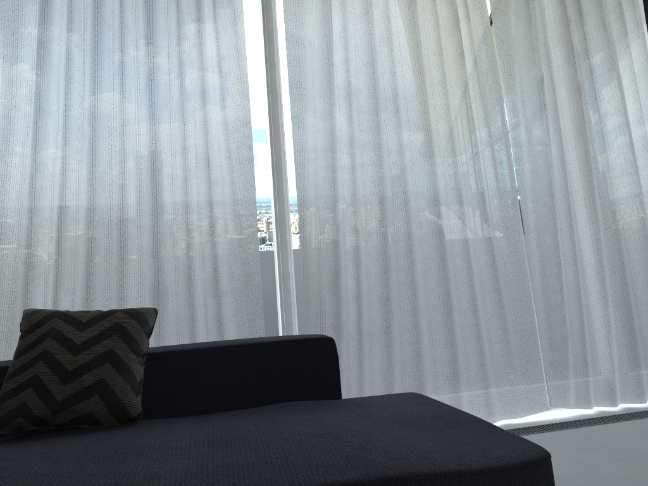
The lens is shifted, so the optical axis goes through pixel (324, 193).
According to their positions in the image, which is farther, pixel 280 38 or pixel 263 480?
pixel 280 38

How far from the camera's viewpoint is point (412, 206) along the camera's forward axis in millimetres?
2694

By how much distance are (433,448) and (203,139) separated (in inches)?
69.9

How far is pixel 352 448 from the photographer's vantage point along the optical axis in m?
1.16

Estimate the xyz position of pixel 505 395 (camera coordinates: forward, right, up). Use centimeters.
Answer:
(258, 84, -94)

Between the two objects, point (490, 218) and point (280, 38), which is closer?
point (490, 218)

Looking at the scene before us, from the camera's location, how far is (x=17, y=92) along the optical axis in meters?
2.47

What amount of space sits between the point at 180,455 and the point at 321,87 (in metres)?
1.88

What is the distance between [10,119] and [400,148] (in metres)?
1.76

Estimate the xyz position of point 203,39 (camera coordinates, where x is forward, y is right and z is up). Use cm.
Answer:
(264, -57, 73)

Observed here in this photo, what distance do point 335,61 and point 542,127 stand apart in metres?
1.10

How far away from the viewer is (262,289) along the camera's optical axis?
2612 mm

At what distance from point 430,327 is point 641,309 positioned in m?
1.13

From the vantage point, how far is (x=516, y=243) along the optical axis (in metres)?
2.73

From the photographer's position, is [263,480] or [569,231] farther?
[569,231]

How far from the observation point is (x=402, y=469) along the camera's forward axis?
1.05m

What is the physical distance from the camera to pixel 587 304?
2.78 m

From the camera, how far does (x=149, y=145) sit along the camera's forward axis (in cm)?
250

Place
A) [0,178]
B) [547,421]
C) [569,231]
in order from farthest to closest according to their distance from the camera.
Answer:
[569,231] → [547,421] → [0,178]

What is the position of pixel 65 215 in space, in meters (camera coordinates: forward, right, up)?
(2.41, -1.11, -0.10)

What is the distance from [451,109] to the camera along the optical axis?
2.82 meters

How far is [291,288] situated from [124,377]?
1.12 metres

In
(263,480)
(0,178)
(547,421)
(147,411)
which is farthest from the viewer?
(547,421)
